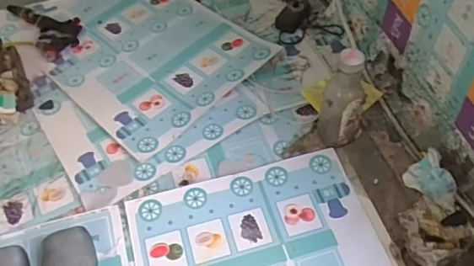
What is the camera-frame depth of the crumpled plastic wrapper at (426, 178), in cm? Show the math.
Opposite edges: (409, 166), (451, 208)
Physical span parallel to the image plane ~ 9.8 cm
Apparent span = sqrt((451 - 409)**2 + (208 - 166)**2) = 59 px
Focal length ~ 470 px
Distance from the camera = focal length * physical span / apparent span = 470 * 9.8 / 59 = 78.1 cm
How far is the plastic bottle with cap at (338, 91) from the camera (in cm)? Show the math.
Opposite edges: (349, 47), (337, 146)
Physical span parallel to the image plane ~ 17.0 cm
Apparent span = sqrt((349 - 337)**2 + (146 - 47)**2) = 100 px
Distance from the camera = focal length * physical span / apparent span = 470 * 17.0 / 100 = 79.9 cm
